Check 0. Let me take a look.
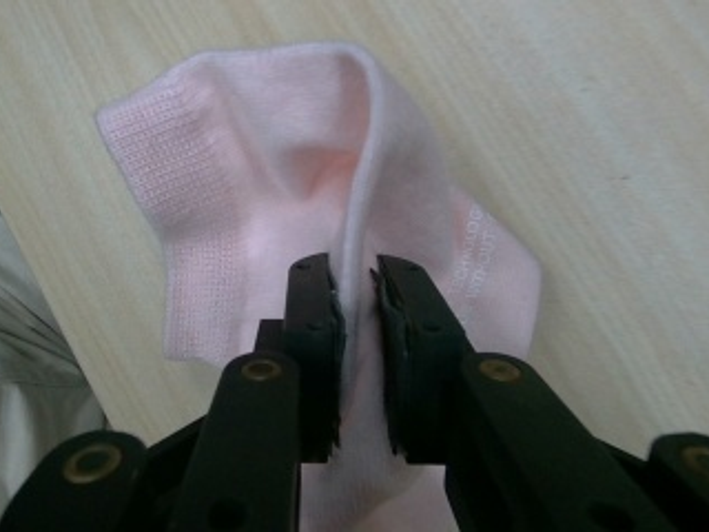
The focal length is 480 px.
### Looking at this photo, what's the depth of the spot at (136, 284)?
about 5.6 inches

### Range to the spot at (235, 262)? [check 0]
about 4.2 inches

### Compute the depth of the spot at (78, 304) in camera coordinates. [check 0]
about 5.6 inches

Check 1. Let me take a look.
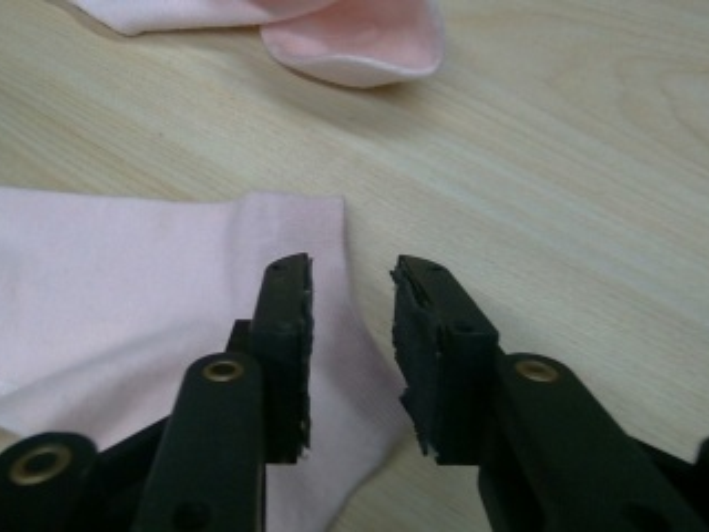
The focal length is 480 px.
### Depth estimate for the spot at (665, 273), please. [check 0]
about 5.2 inches

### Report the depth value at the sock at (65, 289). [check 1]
about 5.2 inches

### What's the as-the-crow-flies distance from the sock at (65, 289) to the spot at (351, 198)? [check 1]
about 3.5 inches

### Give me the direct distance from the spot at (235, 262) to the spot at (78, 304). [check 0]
about 2.8 inches

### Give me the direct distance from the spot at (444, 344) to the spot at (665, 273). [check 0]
about 3.4 inches

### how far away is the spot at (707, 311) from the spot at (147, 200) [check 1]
about 6.2 inches

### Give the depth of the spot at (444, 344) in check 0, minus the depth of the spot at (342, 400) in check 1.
-2.0 inches

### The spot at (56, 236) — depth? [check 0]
about 5.6 inches

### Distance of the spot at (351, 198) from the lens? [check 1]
about 5.7 inches

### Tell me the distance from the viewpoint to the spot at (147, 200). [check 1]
about 5.7 inches

